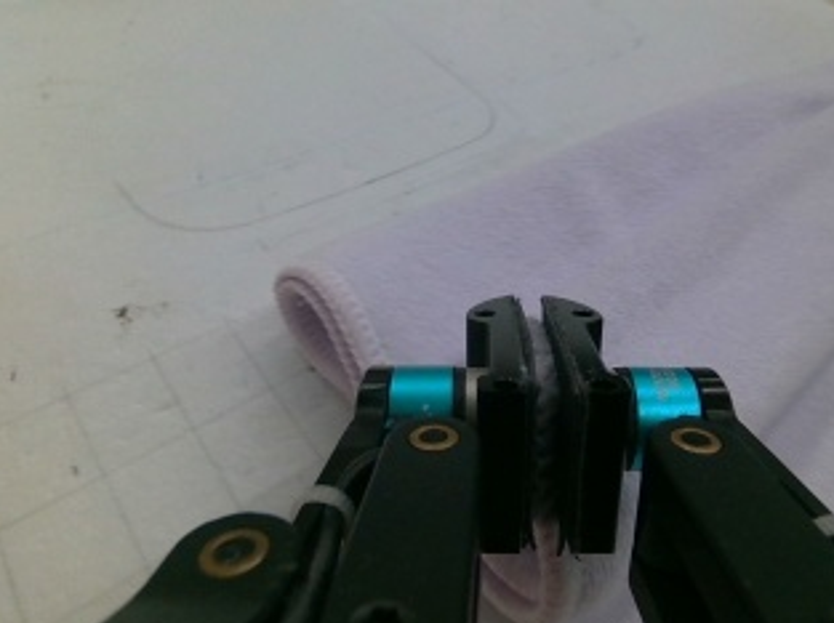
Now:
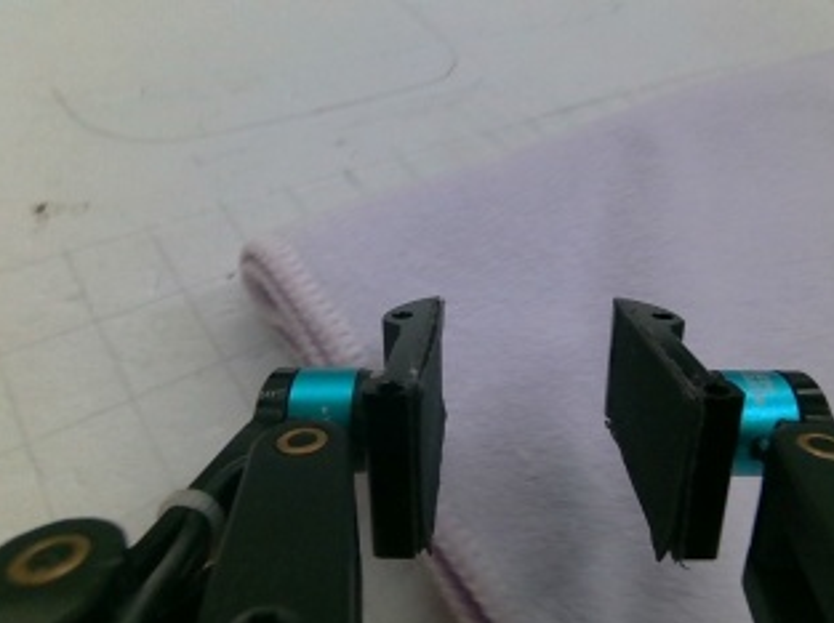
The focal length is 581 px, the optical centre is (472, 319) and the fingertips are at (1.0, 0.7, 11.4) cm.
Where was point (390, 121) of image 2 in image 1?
[440, 184]
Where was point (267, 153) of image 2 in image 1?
[327, 231]
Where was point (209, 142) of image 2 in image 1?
[270, 225]
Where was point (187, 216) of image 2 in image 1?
[262, 307]
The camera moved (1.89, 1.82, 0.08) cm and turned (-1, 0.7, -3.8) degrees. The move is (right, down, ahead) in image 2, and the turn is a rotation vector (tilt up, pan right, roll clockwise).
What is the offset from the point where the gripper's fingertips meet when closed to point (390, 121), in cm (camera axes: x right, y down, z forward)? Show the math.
In image 1: (440, 184)
Lens distortion: small
Without the rotation = (440, 184) rotated by (1, -0.7, 3.8) degrees = (442, 171)
Shift in x = 442 − 390 = 52 px
Pixels from centre = 442 − 472 = -30 px
Depth = (focal length × move right − pixels from centre × move ahead) / shift = (581 × 1.89 − (-30) × 0.08) / 52 = (1098.09 − (-2.4)) / 52 = 1100.49 / 52 = 21.2 cm
Right of the camera = (x − centre x) × depth / focal length = (390 − 472) × 21.2 / 581 = -3.0 cm
Down from the camera = (y − centre y) × depth / focal length = (121 − 319) × 21.2 / 581 = -7.2 cm
Offset = (right, down, depth) − fingertips = (-3.0, -7.2, 21.2) − (1.0, 0.7, 11.4) = (-4.0, -7.9, 9.8) cm
Between the fingers? no
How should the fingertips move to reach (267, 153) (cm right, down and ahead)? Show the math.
In image 1: (327, 231)
Lens distortion: small
Without the rotation = (327, 231) rotated by (1, -0.7, 3.8) degrees = (326, 211)
Shift in x = 326 − 267 = 59 px
Pixels from centre = 326 − 472 = -146 px
Depth = (focal length × move right − pixels from centre × move ahead) / shift = (581 × 1.89 − (-146) × 0.08) / 59 = (1098.09 − (-11.68)) / 59 = 1109.77 / 59 = 18.8 cm
Right of the camera = (x − centre x) × depth / focal length = (267 − 472) × 18.8 / 581 = -6.6 cm
Down from the camera = (y − centre y) × depth / focal length = (153 − 319) × 18.8 / 581 = -5.4 cm
Offset = (right, down, depth) − fingertips = (-6.6, -5.4, 18.8) − (1.0, 0.7, 11.4) = (-7.6, -6.1, 7.4) cm
Between the fingers? no
